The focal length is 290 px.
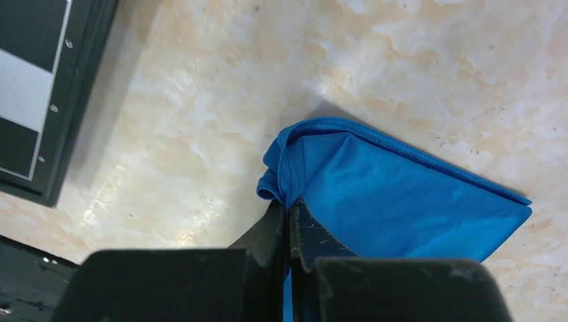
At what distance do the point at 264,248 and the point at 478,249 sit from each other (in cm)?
24.4

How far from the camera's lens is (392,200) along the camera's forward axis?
0.694 feet

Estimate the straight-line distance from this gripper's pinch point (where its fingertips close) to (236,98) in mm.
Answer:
65

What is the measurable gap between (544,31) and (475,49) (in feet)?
0.120

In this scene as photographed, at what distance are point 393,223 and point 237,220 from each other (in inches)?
4.74

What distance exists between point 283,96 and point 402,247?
16.3cm

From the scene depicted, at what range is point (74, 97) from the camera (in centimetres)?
13.9

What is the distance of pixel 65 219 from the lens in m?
0.209

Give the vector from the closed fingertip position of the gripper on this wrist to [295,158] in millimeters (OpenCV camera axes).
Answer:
(4, -21, 16)

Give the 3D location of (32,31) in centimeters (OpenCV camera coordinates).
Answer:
(-10.9, -5.5, 12.2)

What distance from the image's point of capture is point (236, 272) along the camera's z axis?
33mm

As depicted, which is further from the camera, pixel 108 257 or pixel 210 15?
pixel 210 15

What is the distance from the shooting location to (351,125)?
0.176 m

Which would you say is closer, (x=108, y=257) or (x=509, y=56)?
(x=108, y=257)

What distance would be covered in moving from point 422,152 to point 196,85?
0.148m

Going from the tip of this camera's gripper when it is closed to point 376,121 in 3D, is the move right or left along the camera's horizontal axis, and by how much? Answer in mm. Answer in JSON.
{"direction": "right", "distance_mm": 55}

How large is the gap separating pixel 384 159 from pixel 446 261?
0.163 metres

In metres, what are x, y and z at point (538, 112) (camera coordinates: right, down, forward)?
(0.159, -0.031, 0.182)

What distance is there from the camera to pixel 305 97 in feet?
0.552

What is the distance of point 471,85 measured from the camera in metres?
0.169

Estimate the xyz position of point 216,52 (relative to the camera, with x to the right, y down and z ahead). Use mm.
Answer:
(-38, -57, 151)

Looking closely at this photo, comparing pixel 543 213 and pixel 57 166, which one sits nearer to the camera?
pixel 57 166

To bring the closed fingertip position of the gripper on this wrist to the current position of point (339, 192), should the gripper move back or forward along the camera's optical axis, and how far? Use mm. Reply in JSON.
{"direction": "forward", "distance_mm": 53}

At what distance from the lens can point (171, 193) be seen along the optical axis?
201mm

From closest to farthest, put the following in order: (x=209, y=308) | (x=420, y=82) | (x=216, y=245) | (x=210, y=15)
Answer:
(x=209, y=308)
(x=210, y=15)
(x=420, y=82)
(x=216, y=245)

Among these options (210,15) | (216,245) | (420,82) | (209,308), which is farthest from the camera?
(216,245)

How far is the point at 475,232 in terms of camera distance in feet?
0.754
